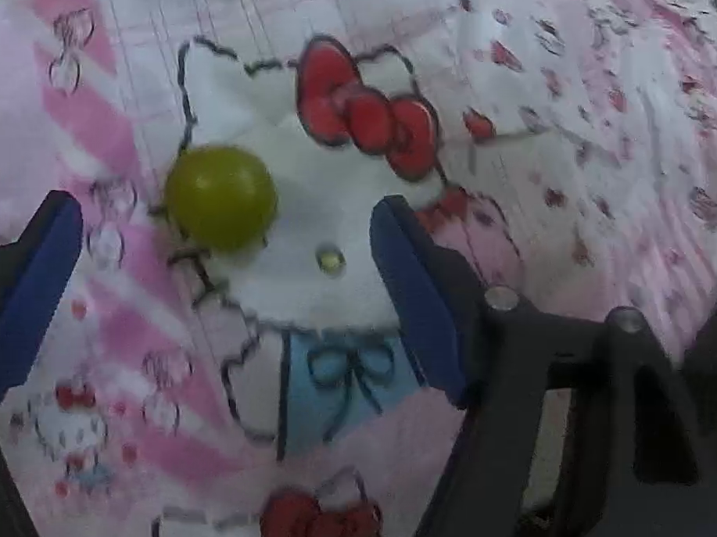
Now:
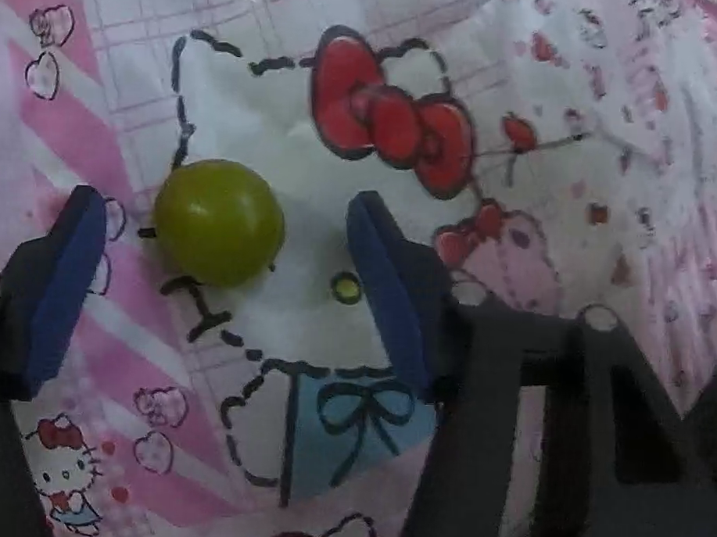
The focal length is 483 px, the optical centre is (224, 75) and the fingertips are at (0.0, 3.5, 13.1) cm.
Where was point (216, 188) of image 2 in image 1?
[219, 168]
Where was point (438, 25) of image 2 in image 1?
[407, 33]
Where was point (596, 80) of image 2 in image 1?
[553, 83]
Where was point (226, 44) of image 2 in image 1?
[224, 49]
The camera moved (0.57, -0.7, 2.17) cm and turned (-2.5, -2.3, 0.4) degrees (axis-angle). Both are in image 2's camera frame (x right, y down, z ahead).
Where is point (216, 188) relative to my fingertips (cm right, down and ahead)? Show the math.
Same point in image 1: (219, 168)
Lens distortion: small
Corrected for the turn = (219, 168) rotated by (2.5, 2.3, -0.4) degrees = (239, 146)
Shift in y = 146 - 188 = -42 px
Pixels from centre = 146 - 75 = 71 px
Depth = (focal length * move down - pixels from centre * move ahead) / shift = (483 * (-0.7) - 71 * 2.17) / (-42) = (-338.1 - 154.07) / (-42) = -492.17 / (-42) = 11.7 cm
Right of the camera = (x - centre x) * depth / focal length = (216 - 224) * 11.7 / 483 = -0.2 cm
Down from the camera = (y - centre y) * depth / focal length = (188 - 75) * 11.7 / 483 = 2.7 cm
From the fingertips = (right, down, depth) - fingertips = (-0.2, 2.7, 11.7) - (0.0, 3.5, 13.1) = (-0.2, -0.8, -1.4) cm
Between the fingers? maybe
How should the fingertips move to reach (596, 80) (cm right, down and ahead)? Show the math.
Same point in image 1: (553, 83)
Lens distortion: large, but it mostly cancels out here
Corrected for the turn = (553, 83) rotated by (2.5, 2.3, -0.4) degrees = (582, 59)
Shift in y = 59 - 80 = -21 px
Pixels from centre = 59 - 75 = -16 px
Depth = (focal length * move down - pixels from centre * move ahead) / shift = (483 * (-0.7) - (-16) * 2.17) / (-21) = (-338.1 - (-34.72)) / (-21) = -303.38 / (-21) = 14.4 cm
Right of the camera ≈ 14.2 cm
Down from the camera ≈ 0.2 cm
From the fingertips = (right, down, depth) - fingertips = (14.2, 0.2, 14.4) - (0.0, 3.5, 13.1) = (14.2, -3.3, 1.3) cm
Between the fingers? no
